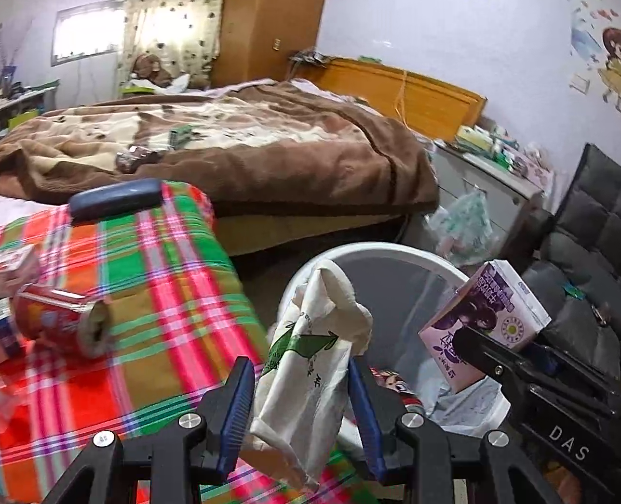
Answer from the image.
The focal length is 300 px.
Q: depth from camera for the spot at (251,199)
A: Measured from the camera, the spot at (251,199) is 693 mm away.
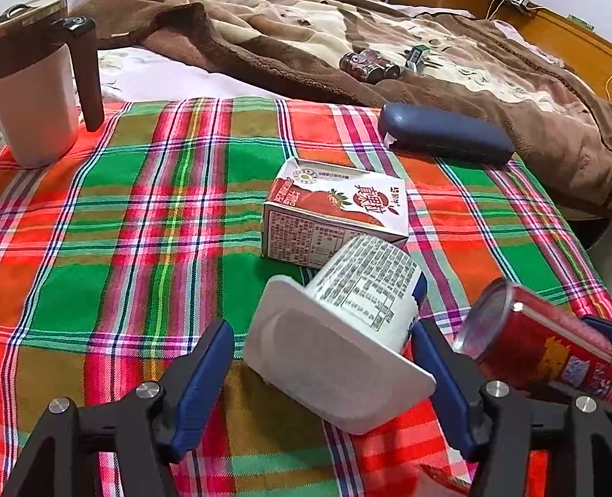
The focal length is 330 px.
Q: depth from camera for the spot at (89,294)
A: Measured from the camera, the spot at (89,294) is 144 mm away.
